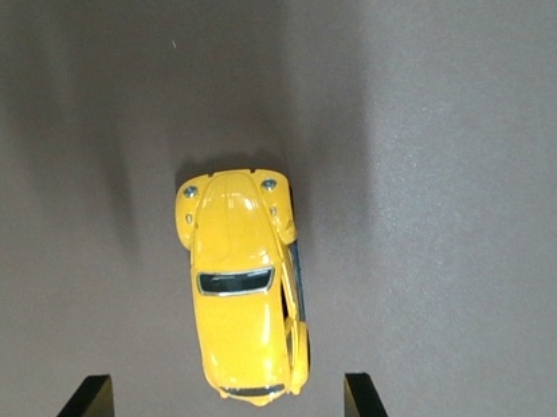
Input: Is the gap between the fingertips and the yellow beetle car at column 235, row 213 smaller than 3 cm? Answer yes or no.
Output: No.
